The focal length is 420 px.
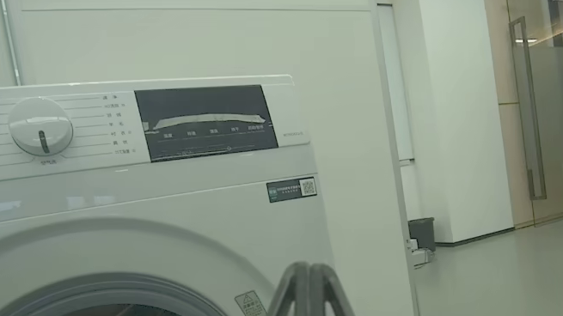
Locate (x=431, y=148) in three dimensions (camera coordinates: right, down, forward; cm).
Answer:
(116.8, -7.4, 326.9)

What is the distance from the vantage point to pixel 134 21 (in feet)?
3.075

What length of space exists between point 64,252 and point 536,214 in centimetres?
390.9

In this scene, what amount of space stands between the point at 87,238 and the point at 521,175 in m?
3.724

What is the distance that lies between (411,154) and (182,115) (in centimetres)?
322.7

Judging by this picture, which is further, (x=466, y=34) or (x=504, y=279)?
(x=466, y=34)

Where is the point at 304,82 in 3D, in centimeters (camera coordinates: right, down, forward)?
(5.8, -18.9, 109.6)

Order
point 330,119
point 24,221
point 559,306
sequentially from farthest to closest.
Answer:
point 559,306 → point 330,119 → point 24,221

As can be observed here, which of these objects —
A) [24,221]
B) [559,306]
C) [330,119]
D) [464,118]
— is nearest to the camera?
[24,221]

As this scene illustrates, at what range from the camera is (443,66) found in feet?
10.691

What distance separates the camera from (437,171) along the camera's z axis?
325.1 centimetres

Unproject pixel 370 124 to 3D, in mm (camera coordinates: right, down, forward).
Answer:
(240, -91, 1156)

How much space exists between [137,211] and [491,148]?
11.311ft

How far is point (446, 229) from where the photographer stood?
323.1 cm

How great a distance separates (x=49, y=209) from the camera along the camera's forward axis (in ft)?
1.256

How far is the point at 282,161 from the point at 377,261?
0.781 meters

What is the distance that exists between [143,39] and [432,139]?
8.998 feet

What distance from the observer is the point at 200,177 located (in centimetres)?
44.2

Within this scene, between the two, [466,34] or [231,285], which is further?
[466,34]

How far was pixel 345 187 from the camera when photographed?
1.125 meters

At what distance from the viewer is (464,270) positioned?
8.229ft

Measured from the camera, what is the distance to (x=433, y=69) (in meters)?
3.227

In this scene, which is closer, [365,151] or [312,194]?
[312,194]
